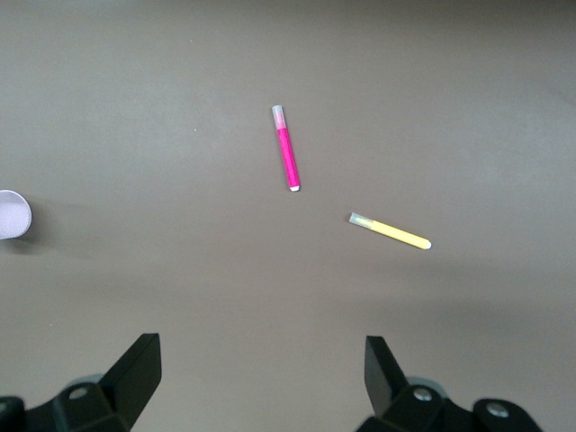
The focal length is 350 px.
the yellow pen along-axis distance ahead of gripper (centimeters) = 38
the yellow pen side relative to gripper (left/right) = right
